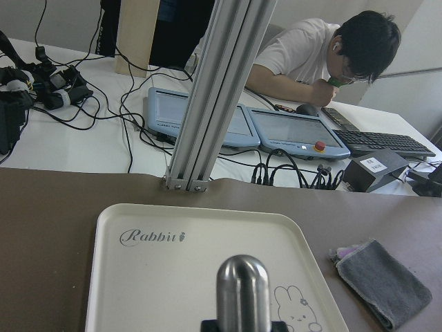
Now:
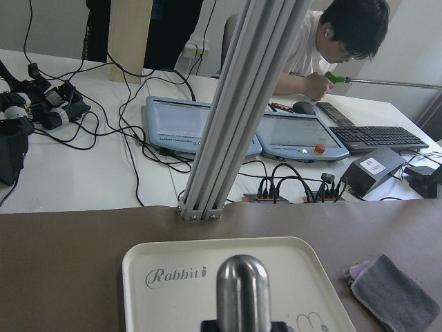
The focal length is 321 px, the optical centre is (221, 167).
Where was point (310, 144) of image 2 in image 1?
[310, 142]
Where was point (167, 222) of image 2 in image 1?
[150, 188]
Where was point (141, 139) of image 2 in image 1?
[140, 125]
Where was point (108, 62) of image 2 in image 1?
[115, 55]
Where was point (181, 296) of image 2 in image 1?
[155, 255]
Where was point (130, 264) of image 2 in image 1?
[106, 222]
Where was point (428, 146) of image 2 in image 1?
[435, 155]
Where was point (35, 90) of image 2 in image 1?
[40, 72]
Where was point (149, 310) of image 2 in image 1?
[120, 264]
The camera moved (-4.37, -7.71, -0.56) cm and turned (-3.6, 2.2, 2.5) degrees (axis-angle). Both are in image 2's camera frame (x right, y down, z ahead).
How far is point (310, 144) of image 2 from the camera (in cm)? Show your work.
In image 1: (310, 142)
Lens distortion: small
Without the rotation = (310, 142) rotated by (3.6, -2.2, -2.5) degrees = (296, 118)
Parallax in y = 118 - 144 = -26 px
Pixels from centre = 118 - 167 = -49 px
Depth = (focal length * move down - pixels from centre * move ahead) / parallax = (321 * (-7.71) - (-49) * (-0.56)) / (-26) = (-2474.91 - 27.44) / (-26) = -2502.35 / (-26) = 96.2 cm
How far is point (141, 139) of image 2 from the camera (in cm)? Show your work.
In image 1: (140, 125)
Lens distortion: small
Without the rotation = (140, 125) rotated by (3.6, -2.2, -2.5) degrees = (124, 108)
Parallax in y = 108 - 139 = -31 px
Pixels from centre = 108 - 167 = -59 px
Depth = (focal length * move down - pixels from centre * move ahead) / parallax = (321 * (-7.71) - (-59) * (-0.56)) / (-31) = (-2474.91 - 33.04) / (-31) = -2507.95 / (-31) = 80.9 cm
